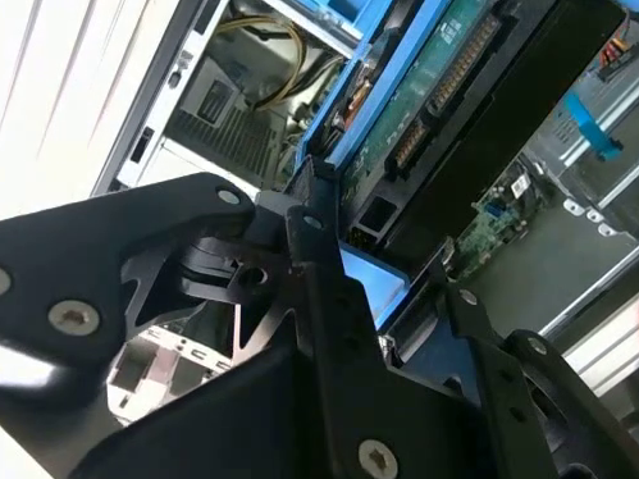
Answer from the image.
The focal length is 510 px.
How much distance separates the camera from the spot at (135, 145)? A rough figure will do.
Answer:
32 cm
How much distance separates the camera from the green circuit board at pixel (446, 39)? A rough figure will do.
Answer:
12 cm
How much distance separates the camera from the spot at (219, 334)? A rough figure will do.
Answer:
42 cm
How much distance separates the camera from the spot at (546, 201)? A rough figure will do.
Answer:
45 cm
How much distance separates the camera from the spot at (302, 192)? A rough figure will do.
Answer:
15 cm
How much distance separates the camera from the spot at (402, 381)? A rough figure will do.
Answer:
9 cm
